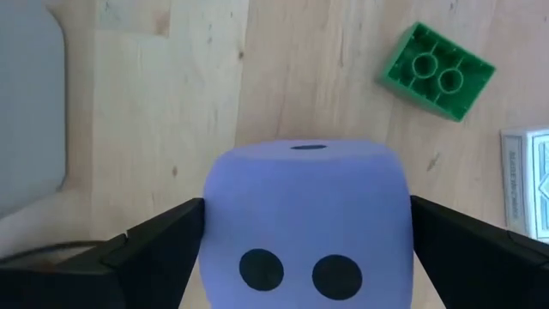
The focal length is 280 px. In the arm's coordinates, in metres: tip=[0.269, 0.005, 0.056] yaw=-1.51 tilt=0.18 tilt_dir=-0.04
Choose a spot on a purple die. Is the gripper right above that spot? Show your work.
Purple die: pixel (307, 247)
Going straight down, the gripper lands at: (302, 205)
Gap right in the image ≈ 0.000 m
Gap up in the image ≈ -0.008 m
Image right, in the arm's axes = (cos(yaw), sin(yaw)) = (cos(-1.51), sin(-1.51)) = (0.061, -0.998)
Image up, in the arm's axes = (-sin(yaw), cos(yaw)) = (0.998, 0.061)
Move = gap right × image right + gap up × image up = 0.000 × (0.061, -0.998) + (-0.008) × (0.998, 0.061) = (-0.008, 0.000) m
New position = tip + move = (0.269, 0.005) + (-0.008, 0.000) = (0.261, 0.005) m
Length of the move = √((-0.008)² + 0.000²) = 0.008 m
Lined up (within 0.02 m)? 0.008 < 0.02, so yes
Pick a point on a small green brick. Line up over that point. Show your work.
Small green brick: pixel (433, 72)
Going straight down, the gripper lands at: (302, 205)
Gap right in the image ≈ 0.068 m
Gap up in the image ≈ 0.055 m
Image right, in the arm's axes = (cos(yaw), sin(yaw)) = (cos(-1.51), sin(-1.51)) = (0.061, -0.998)
Image up, in the arm's axes = (-sin(yaw), cos(yaw)) = (0.998, 0.061)
Move = gap right × image right + gap up × image up = 0.068 × (0.061, -0.998) + 0.055 × (0.998, 0.061) = (0.059, -0.065) m
New position = tip + move = (0.269, 0.005) + (0.059, -0.065) = (0.328, -0.060) m
Length of the move = √(0.059² + (-0.065)²) = 0.088 m
Lined up before the move (within 0.02 m)? 0.088 ≥ 0.02, so no
